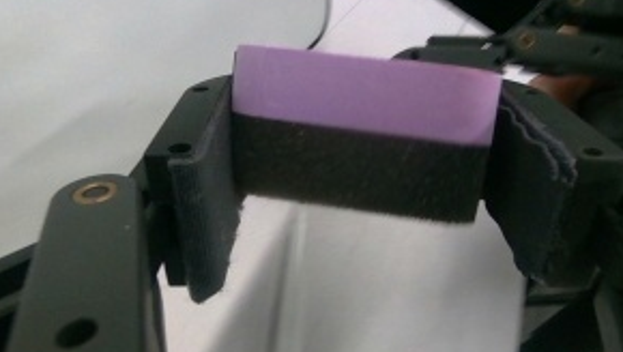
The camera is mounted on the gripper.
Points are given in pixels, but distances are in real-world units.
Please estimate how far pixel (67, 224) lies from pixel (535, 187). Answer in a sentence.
From pixel (67, 224) to pixel (535, 187) it is 8.1 centimeters.
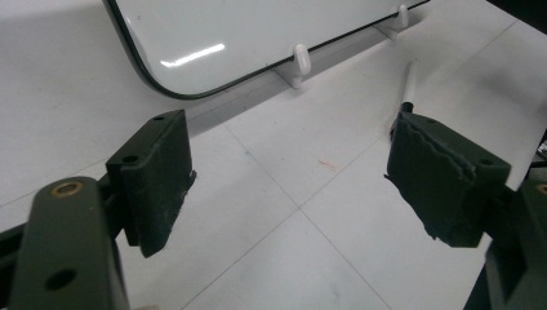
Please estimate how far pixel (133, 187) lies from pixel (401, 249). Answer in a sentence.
From pixel (133, 187) to pixel (401, 249) it is 16.6 centimeters.
